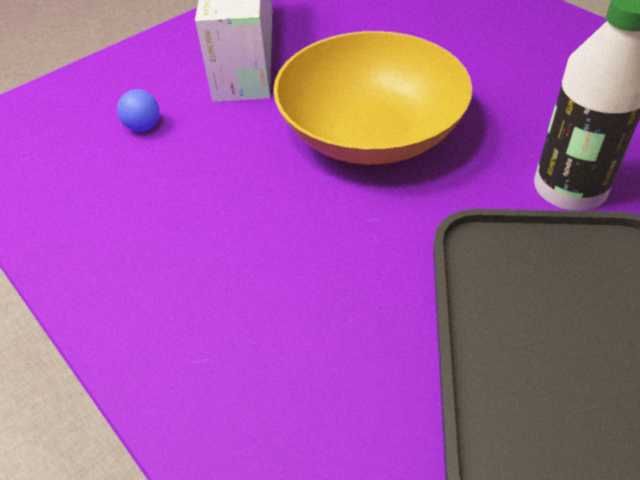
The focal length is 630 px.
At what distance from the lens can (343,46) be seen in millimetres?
627

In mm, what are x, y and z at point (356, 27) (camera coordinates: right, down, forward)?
(42, -245, 729)

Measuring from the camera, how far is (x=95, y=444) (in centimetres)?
133.0

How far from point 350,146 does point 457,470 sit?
0.26m

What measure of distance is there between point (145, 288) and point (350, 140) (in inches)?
9.16

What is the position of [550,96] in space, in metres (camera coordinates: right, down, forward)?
(0.229, -0.143, 0.629)

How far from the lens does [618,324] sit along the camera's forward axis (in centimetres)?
44.9

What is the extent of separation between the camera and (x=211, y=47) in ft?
1.97

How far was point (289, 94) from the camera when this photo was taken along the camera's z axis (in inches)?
23.37

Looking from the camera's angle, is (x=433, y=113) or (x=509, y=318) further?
(x=433, y=113)

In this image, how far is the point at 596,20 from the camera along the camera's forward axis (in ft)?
2.35

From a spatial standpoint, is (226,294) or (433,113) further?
(433,113)

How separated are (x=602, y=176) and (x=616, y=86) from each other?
8.5cm

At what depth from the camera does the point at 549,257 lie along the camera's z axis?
491 millimetres

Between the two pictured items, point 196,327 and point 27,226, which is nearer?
point 196,327

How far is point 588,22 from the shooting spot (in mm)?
714

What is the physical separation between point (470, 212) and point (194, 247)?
0.23 meters
